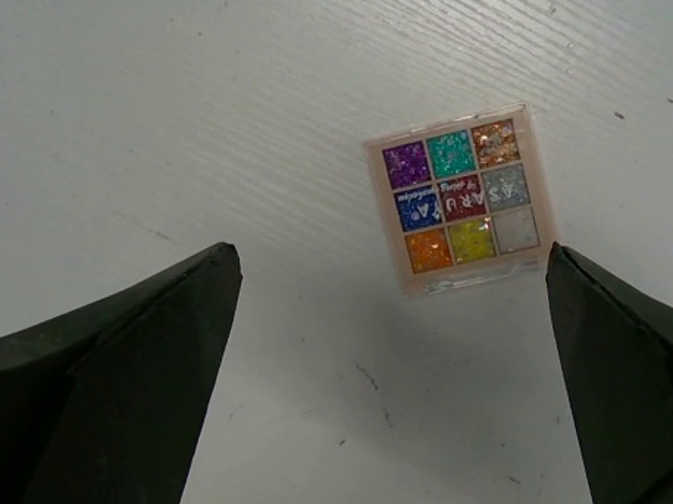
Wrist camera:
Ignore everything else; how wide is the small square multicolour palette?
a. 232mm
b. 127mm
c. 423mm
d. 70mm
d
